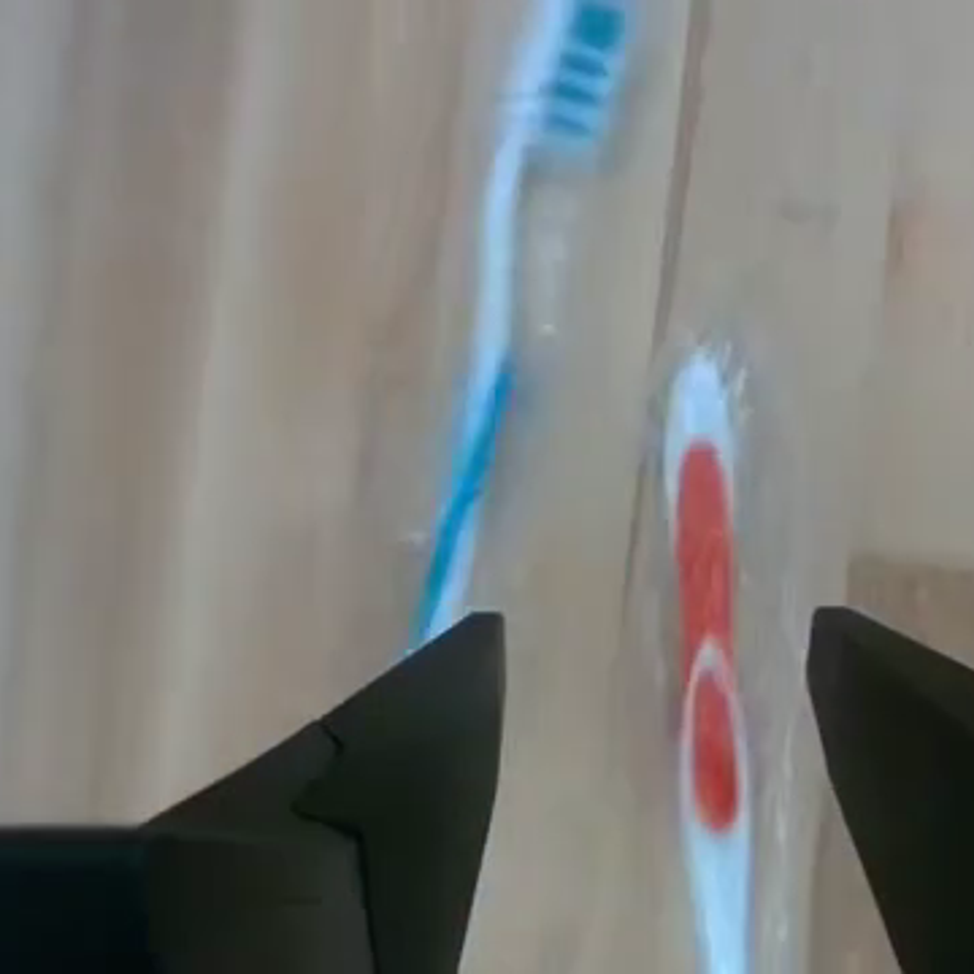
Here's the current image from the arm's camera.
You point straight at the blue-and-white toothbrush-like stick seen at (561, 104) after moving 0.016 meters to the left and 0.069 meters up.
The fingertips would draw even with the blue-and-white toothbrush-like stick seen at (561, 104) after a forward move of 0.090 meters.
